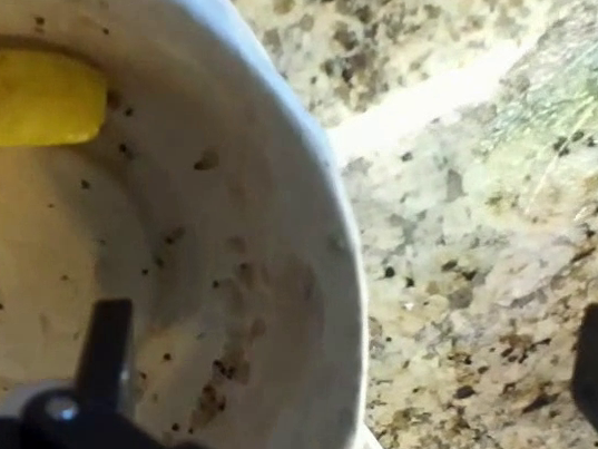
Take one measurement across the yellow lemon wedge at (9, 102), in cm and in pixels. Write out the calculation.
Physical size ≈ 2.4 cm
Opposite edges: (9, 49), (9, 145)
Apparent size = 145 − 49 = 96 px
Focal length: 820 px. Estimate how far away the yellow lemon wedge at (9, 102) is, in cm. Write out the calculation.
Depth = focal length × physical size / apparent size = 820 × 2.4 / 96 = 20.5 cm
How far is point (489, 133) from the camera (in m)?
0.284
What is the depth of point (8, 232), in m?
0.257
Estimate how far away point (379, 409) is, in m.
0.348
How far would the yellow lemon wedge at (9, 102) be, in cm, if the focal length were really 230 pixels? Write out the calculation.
Depth = focal length × physical size / apparent size = 230 × 2.4 / 96 = 5.8 cm
